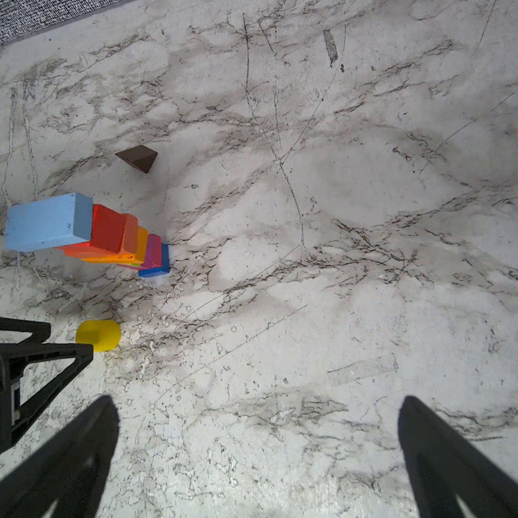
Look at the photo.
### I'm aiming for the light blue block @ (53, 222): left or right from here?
left

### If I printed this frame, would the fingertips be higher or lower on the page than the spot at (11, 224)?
lower

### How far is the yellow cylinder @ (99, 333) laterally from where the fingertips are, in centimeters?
left 15.8 cm

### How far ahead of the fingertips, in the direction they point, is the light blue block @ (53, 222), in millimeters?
approximately 118 mm

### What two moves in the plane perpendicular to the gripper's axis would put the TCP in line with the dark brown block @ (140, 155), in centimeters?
left 13.5 cm, then up 2.7 cm

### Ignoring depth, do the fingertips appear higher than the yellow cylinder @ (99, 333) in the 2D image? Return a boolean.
false

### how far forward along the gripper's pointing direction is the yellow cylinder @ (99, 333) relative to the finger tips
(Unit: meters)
approximately 0.164 m

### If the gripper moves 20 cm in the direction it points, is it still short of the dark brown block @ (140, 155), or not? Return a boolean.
true

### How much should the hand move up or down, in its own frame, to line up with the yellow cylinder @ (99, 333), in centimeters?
down 11.4 cm

